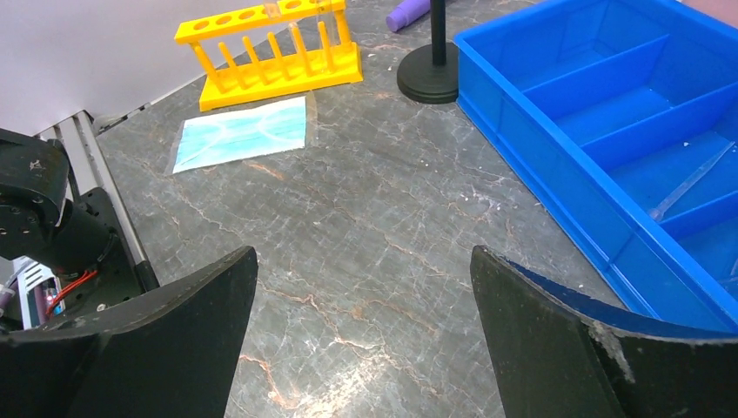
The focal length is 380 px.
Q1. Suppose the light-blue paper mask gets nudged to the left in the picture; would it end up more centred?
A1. no

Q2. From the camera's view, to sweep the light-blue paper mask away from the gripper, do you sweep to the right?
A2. no

